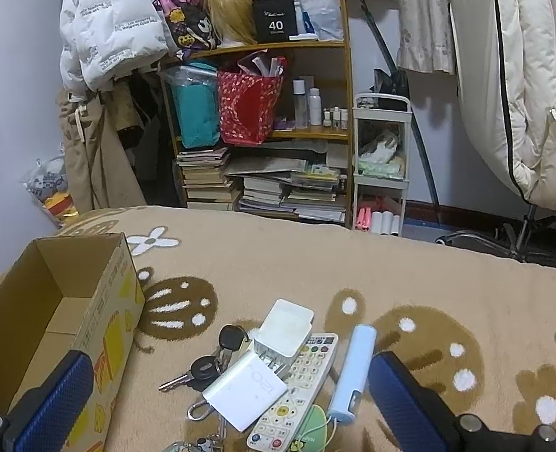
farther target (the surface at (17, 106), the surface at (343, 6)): The surface at (17, 106)
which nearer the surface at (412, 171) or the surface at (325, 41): The surface at (325, 41)
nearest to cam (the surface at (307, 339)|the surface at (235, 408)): The surface at (235, 408)
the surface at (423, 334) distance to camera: 341 mm
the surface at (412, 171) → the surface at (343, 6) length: 749 mm
